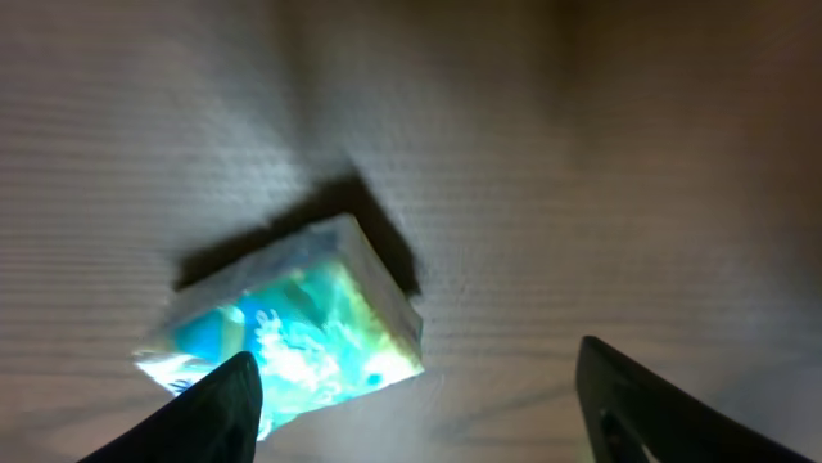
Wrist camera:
Right or left: which way to slide the gripper toward the small green Zam-Buk box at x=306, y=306?
Answer:
left
How far does the TCP still need to travel forward to reach the level of the small green Zam-Buk box?
Answer:
approximately 2.5 cm
